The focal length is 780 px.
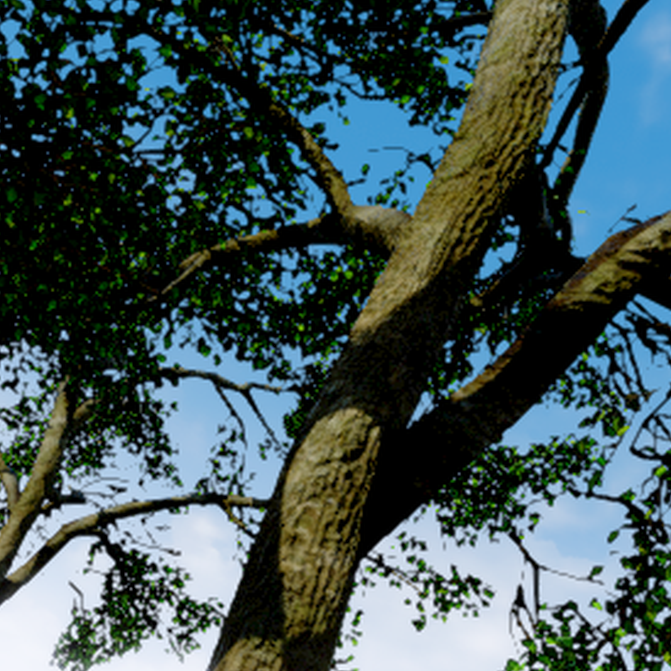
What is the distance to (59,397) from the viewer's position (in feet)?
84.6

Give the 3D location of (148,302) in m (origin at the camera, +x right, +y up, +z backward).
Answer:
(-3.22, 0.49, -13.31)

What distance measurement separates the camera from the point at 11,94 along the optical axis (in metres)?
9.65

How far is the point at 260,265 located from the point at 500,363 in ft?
17.0

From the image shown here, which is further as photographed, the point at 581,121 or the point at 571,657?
the point at 581,121

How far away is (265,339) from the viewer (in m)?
11.2

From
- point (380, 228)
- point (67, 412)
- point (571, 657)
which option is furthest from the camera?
point (67, 412)

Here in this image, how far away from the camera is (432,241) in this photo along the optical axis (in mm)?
5982

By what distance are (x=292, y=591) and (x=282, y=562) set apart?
0.20 m

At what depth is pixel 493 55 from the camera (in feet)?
23.6

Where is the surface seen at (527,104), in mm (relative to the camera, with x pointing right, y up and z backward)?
(1368, 1640, -6755)

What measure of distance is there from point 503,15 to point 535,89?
3.54ft

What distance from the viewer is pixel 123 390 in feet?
33.7

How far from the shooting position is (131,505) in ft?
77.0

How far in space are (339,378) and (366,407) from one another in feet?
1.04

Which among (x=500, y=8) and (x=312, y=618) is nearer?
(x=312, y=618)

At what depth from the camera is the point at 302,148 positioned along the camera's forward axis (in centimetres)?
999

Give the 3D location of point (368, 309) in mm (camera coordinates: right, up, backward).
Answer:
(189, 127, -5782)

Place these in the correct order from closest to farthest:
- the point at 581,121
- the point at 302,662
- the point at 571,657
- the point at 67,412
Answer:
the point at 302,662
the point at 571,657
the point at 581,121
the point at 67,412

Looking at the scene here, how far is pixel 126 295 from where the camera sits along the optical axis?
14642mm

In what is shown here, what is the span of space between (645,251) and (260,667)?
389 centimetres

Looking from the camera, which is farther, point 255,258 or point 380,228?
point 255,258

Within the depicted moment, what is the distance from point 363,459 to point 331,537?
571 millimetres
